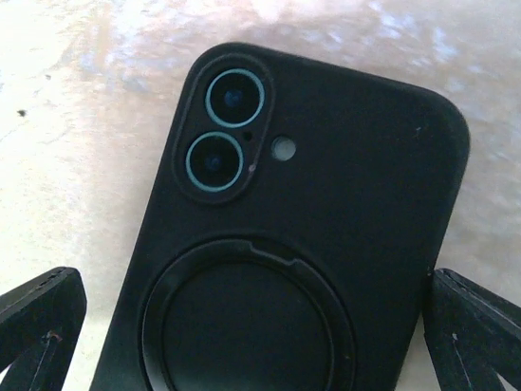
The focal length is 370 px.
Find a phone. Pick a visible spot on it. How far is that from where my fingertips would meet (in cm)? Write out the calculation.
Where the fingertips would meet: pixel (251, 290), depth ≈ 9.6 cm
Phone: pixel (307, 186), depth ≈ 9.3 cm
Ahead = object depth − fingertip depth = 9.3 − 9.6 = -0.3 cm
Right of the fingertips ≈ 1.4 cm
Down from the fingertips ≈ -2.7 cm
Total distance = √(ahead² + right² + down²) = √((-0.3)² + 1.4² + (-2.7)²) = 3.1 cm
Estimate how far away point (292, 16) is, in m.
0.110
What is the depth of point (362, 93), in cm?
9.2
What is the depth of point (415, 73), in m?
0.101
